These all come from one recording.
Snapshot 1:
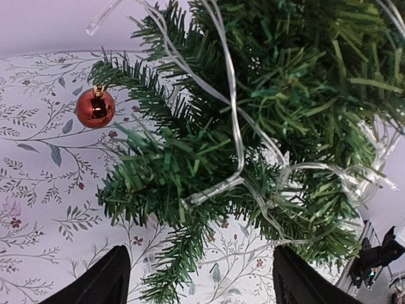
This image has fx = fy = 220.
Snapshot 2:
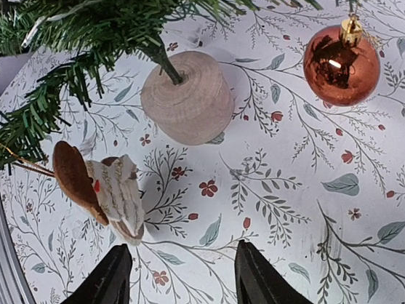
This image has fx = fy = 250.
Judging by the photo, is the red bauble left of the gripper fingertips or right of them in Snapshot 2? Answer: right
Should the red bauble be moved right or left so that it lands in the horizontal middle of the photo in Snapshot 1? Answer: right
